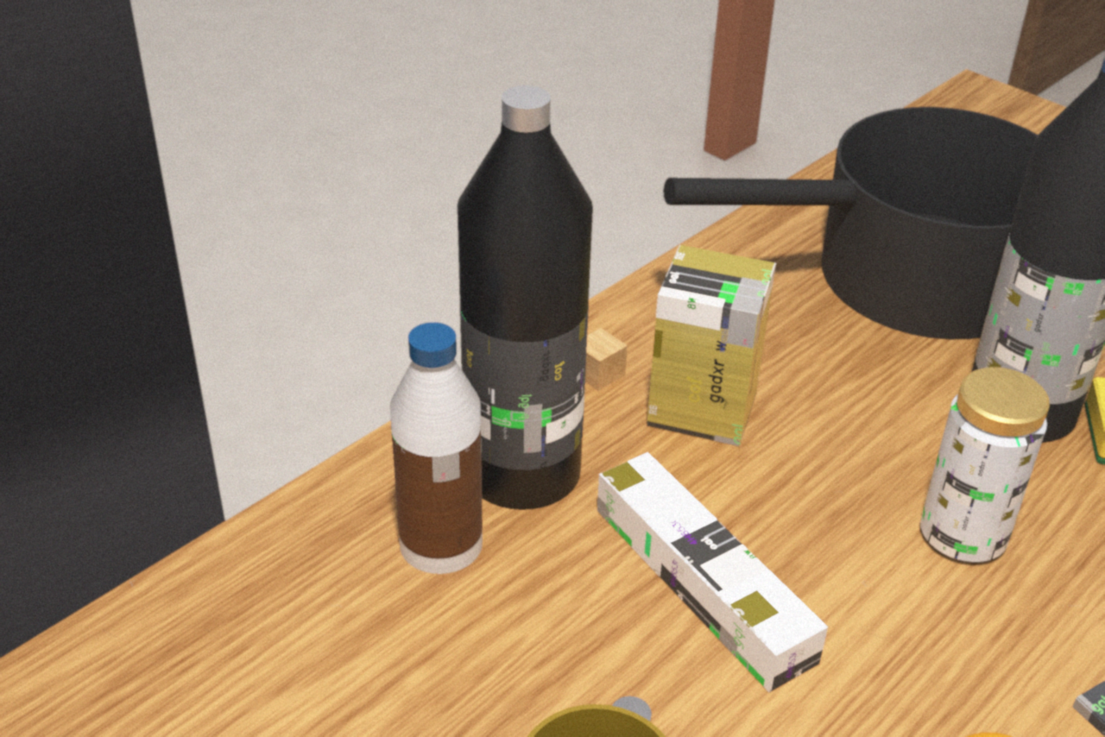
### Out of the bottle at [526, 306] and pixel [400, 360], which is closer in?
The bottle at [526, 306] sits closer.

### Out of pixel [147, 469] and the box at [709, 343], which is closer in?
The box at [709, 343] sits closer.

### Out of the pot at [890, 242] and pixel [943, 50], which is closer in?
The pot at [890, 242] sits closer.

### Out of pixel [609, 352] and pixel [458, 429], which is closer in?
Pixel [458, 429] sits closer.

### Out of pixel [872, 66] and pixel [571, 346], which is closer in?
Pixel [571, 346] sits closer.

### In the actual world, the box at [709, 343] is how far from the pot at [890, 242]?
Looks like 223 millimetres.

